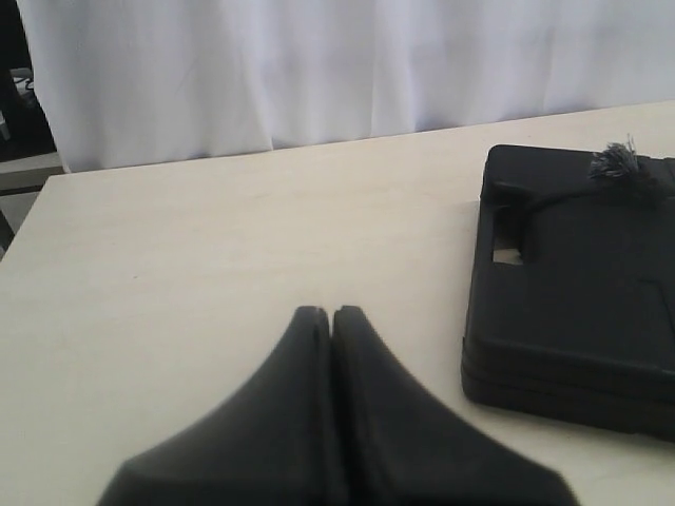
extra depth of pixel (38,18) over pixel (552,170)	84 mm.
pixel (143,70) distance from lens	591 mm.
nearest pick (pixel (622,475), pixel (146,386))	Pixel (622,475).
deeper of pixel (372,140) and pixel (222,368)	Pixel (372,140).
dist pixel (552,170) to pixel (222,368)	322 mm.
